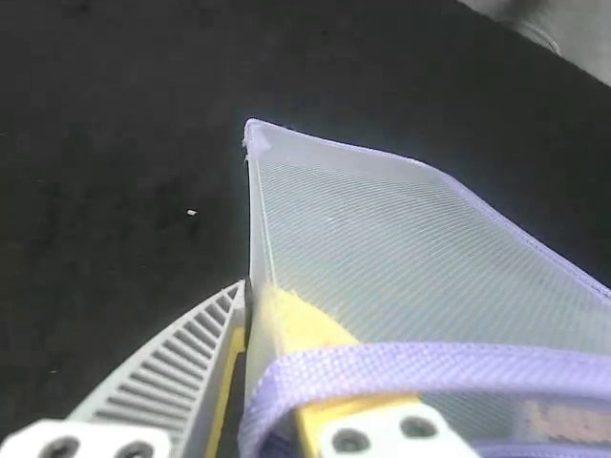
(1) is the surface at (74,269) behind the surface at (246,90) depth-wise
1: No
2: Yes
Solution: 1
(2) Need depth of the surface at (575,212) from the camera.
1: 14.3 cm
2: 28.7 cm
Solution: 2
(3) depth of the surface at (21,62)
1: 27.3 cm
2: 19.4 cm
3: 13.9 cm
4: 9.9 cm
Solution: 1
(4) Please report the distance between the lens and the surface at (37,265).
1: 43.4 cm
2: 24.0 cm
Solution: 2
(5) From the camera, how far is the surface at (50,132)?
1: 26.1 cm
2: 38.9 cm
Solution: 1
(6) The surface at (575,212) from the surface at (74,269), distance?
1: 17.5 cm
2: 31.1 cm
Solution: 2
